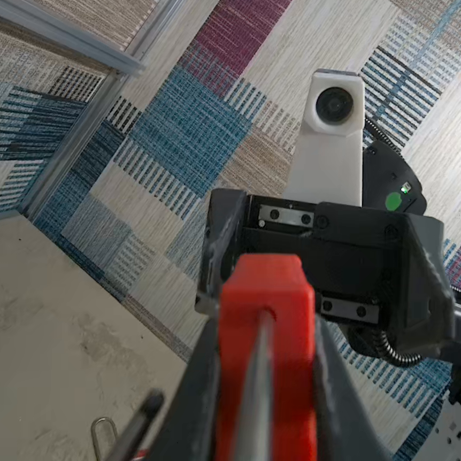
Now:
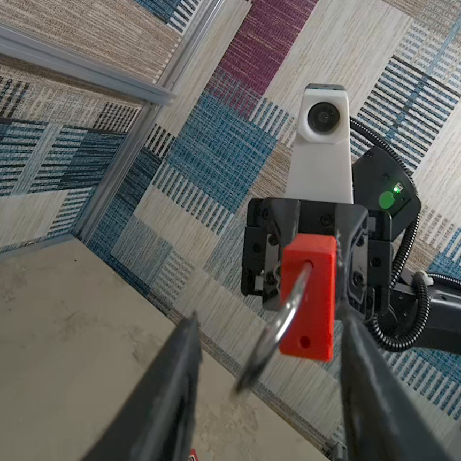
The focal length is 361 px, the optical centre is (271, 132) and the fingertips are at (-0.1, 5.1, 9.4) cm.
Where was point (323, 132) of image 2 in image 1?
[333, 122]
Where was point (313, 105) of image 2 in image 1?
[323, 89]
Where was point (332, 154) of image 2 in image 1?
[342, 147]
